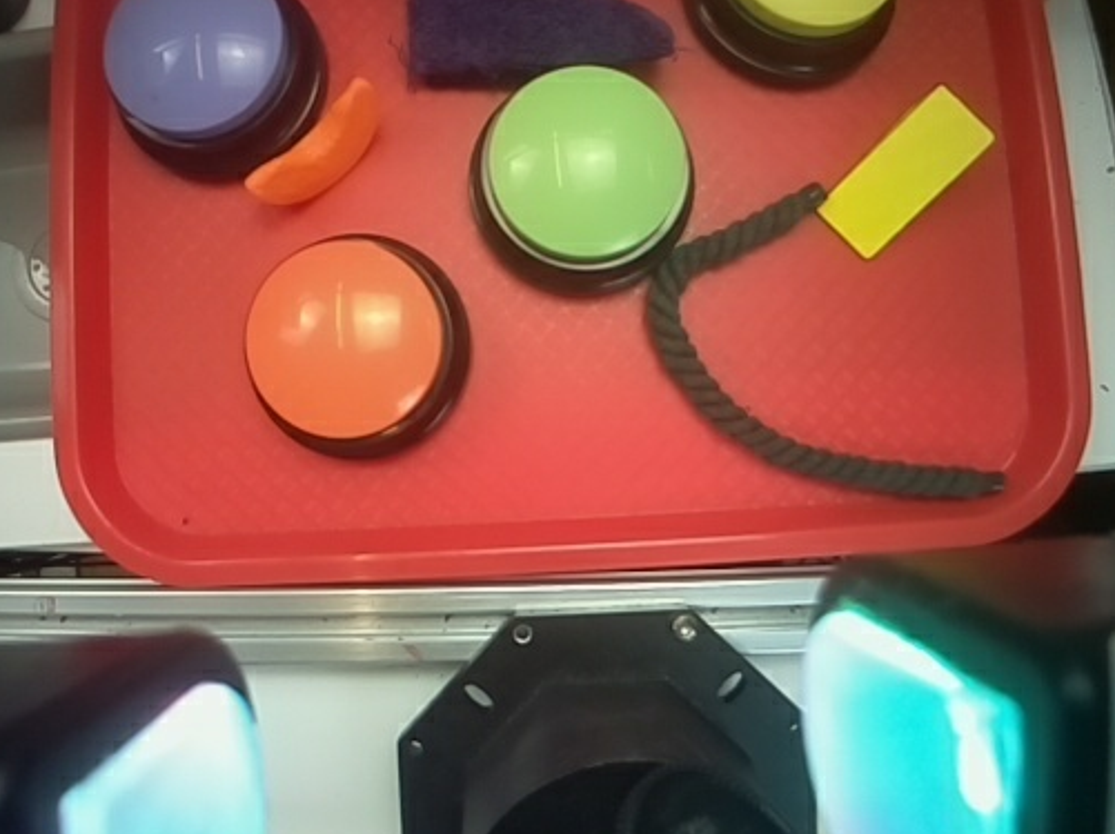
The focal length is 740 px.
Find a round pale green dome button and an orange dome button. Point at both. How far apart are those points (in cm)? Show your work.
Round pale green dome button: pixel (581, 165), depth ~ 26.2 cm
Orange dome button: pixel (350, 334), depth ~ 26.2 cm
Offset across the image ~ 10.2 cm
Depth offset = 26.2 - 26.2 = 0.0 cm
Distance = sqrt(offset across the image**2 + depth offset**2) = sqrt(10.2**2 + 0.0**2) = 10.2 cm
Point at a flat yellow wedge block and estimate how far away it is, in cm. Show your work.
Location: (909, 170)
Edges: (841, 237), (970, 109)
Size in pixels = sqrt((970 - 841)**2 + (237 - 109)**2) = 182 px
Actual size ~ 6.8 cm
Distance from the camera = focal length * actual size / size in pixels = 740 * 6.8 / 182 = 27.6 cm
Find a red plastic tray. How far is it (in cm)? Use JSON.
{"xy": [535, 514], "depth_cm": 29.9}
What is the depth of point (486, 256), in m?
0.298
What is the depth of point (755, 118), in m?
0.295
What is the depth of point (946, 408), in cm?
29.5
